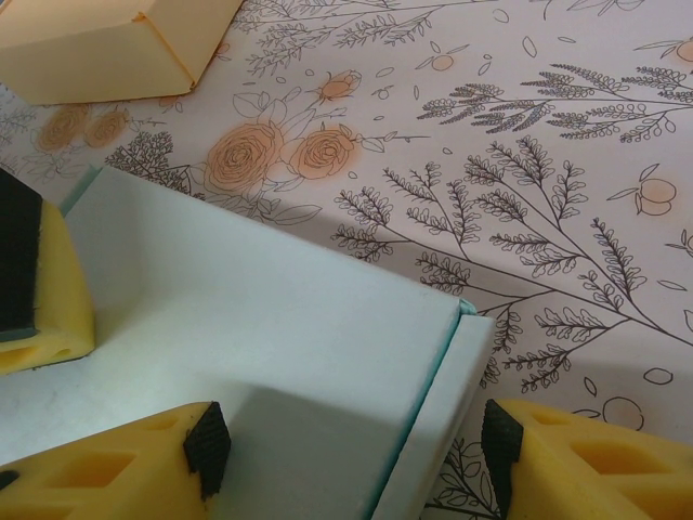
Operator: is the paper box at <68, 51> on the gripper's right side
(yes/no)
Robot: No
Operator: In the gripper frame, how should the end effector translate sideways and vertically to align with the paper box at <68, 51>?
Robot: Move 150 millimeters to the left and 78 millimeters up.
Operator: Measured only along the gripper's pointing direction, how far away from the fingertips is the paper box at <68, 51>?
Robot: It's 182 millimeters.
